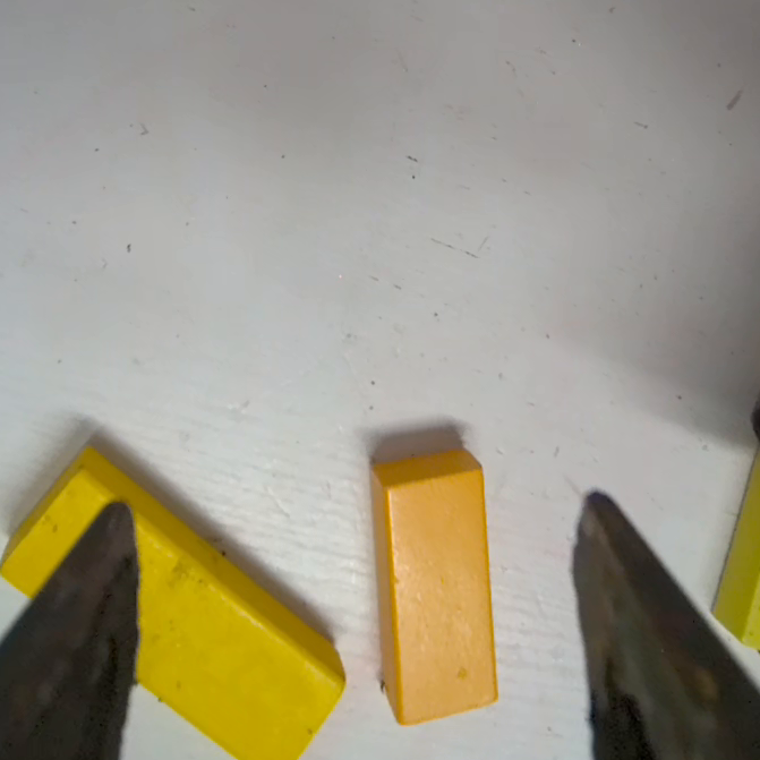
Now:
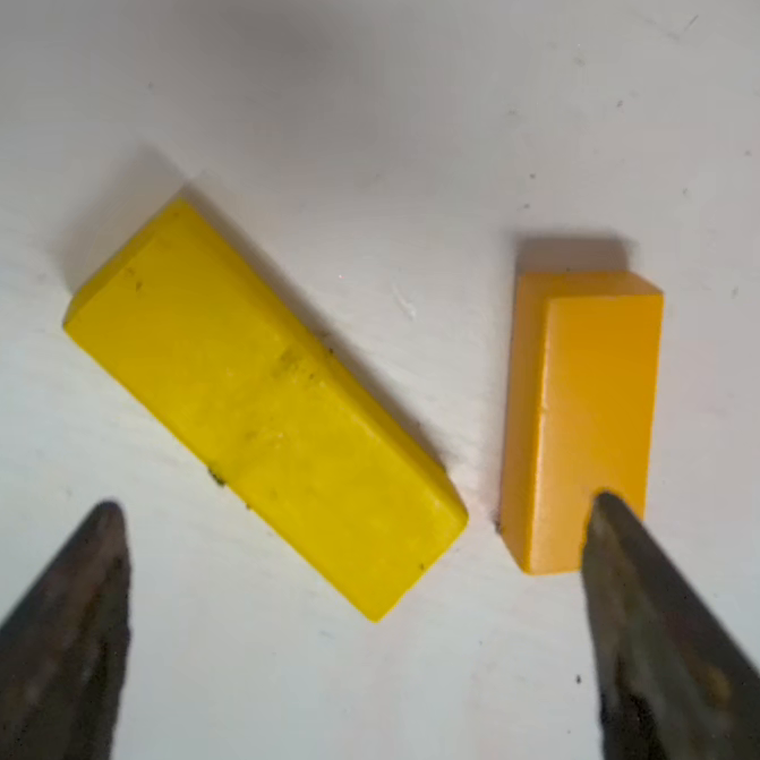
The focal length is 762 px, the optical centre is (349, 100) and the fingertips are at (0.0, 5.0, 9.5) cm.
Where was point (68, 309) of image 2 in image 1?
[4, 552]
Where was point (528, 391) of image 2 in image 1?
[386, 564]
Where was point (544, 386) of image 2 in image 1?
[395, 559]
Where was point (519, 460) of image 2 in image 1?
[388, 624]
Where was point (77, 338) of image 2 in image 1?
[9, 577]
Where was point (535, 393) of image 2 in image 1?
[390, 566]
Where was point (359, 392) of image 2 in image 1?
[247, 586]
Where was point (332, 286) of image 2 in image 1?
[220, 498]
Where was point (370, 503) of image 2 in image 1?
[260, 681]
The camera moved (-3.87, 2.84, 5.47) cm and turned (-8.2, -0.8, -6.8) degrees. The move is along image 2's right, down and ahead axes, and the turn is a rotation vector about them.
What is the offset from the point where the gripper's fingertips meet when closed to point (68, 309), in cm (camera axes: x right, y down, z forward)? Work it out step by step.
Match in image 1: (4, 552)
Lens distortion: small
With the camera's turn undone = (4, 552) rotated by (8.2, 0.8, 6.8) degrees = (-2, 374)
Disparity in x = -2 − 68 = -70 px
Pixels from centre = -2 − 349 = -351 px
Depth = (focal length × move right − pixels from centre × move ahead) ÷ disparity = (762 × (-3.87) − (-351) × 5.47) ÷ (-70) = (-2948.94 − (-1919.97)) ÷ (-70) = -1028.97 ÷ (-70) = 14.7 cm
Right of the camera ≈ -5.4 cm
Down from the camera ≈ 3.8 cm
From the fingertips = (right, down, depth) − fingertips = (-5.4, 3.8, 14.7) − (0.0, 5.0, 9.5) = (-5.4, -1.2, 5.2) cm
Between the fingers? no
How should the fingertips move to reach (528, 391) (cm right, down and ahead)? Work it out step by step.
Match in image 1: (386, 564)
Lens distortion: small
With the camera's turn undone = (386, 564) rotated by (8.2, 0.8, 6.8) degrees = (349, 428)
Disparity in x = 349 − 528 = -179 px
Pixels from centre = 349 − 349 = 0 px
Depth = (focal length × move right − pixels from centre × move ahead) ÷ disparity = (762 × (-3.87) − 0 × 5.47) ÷ (-179) = (-2948.94 − 0) ÷ (-179) = -2948.94 ÷ (-179) = 16.5 cm
Right of the camera ≈ 3.9 cm
Down from the camera ≈ 5.9 cm
From the fingertips = (right, down, depth) − fingertips = (3.9, 5.9, 16.5) − (0.0, 5.0, 9.5) = (3.9, 0.9, 7.0) cm
Between the fingers? no
